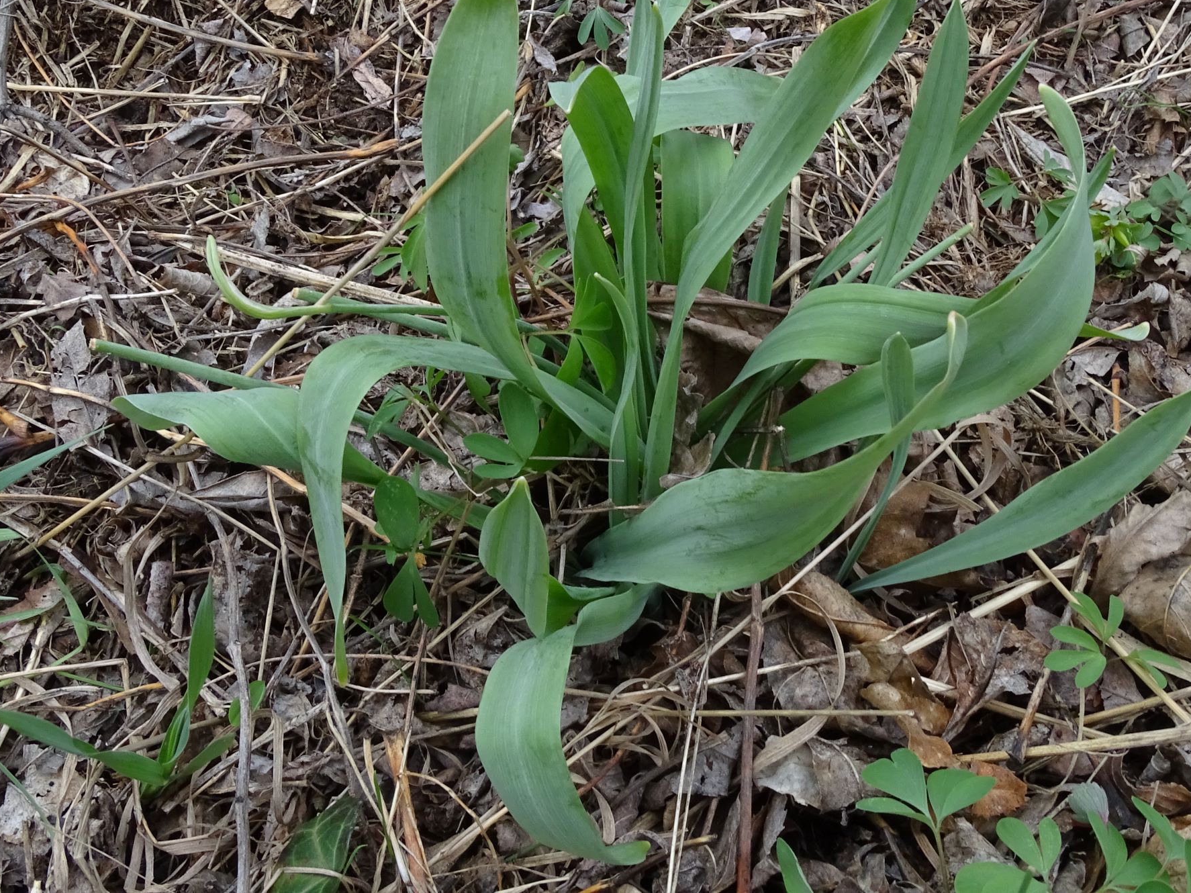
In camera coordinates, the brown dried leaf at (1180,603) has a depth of 37.1cm.
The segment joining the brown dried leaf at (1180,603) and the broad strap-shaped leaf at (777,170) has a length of 19.9cm.
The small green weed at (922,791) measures 3.3cm across.
